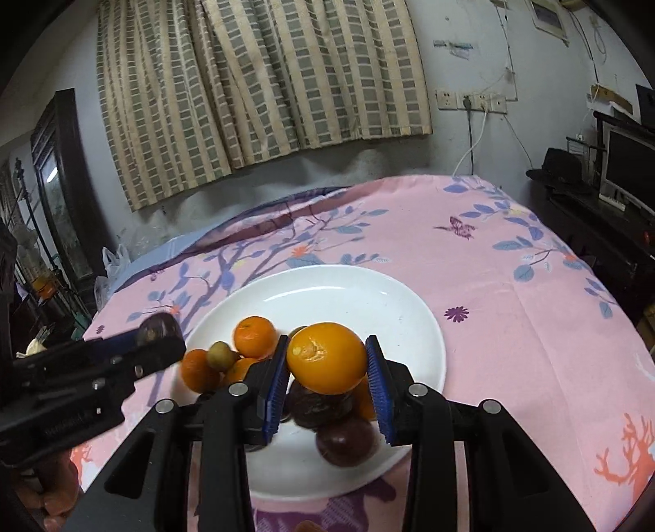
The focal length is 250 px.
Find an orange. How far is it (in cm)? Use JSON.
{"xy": [326, 355], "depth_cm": 9.7}
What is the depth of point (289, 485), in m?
0.128
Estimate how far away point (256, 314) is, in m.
0.293
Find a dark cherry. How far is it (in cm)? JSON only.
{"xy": [346, 442], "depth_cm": 12.8}
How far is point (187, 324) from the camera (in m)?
0.316
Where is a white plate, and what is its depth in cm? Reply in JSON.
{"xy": [362, 300], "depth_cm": 27.4}
